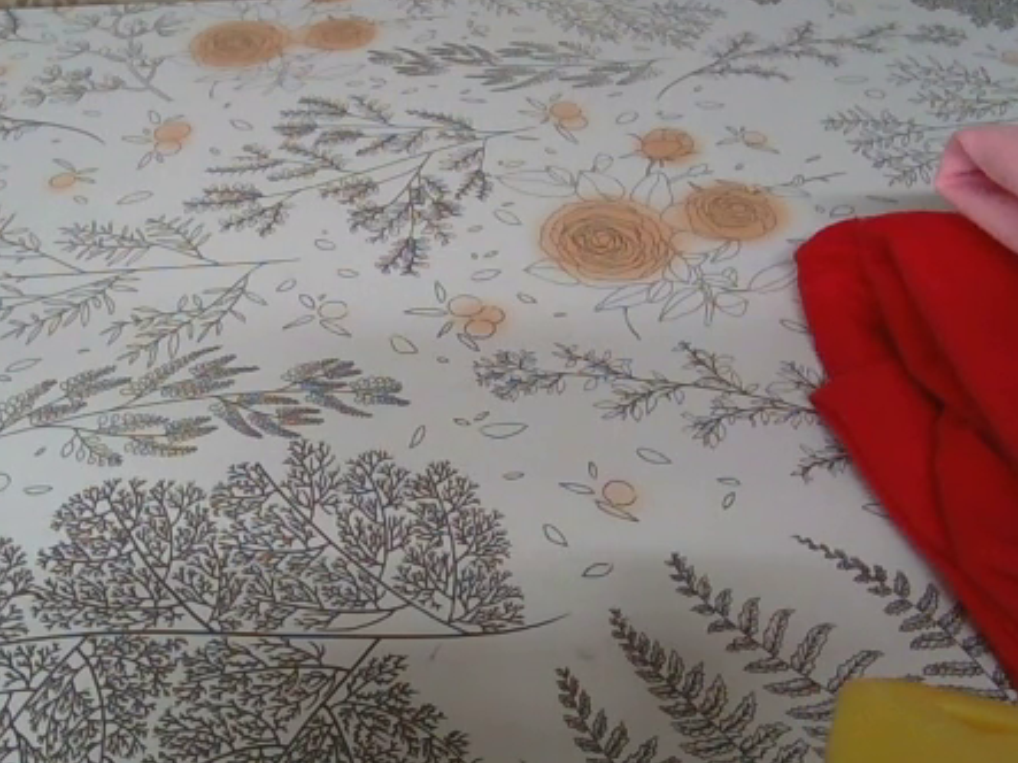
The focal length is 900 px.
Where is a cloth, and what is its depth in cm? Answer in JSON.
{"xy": [929, 318], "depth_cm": 19.8}
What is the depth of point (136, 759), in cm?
17.1
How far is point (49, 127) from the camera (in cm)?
32.5
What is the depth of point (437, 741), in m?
0.171
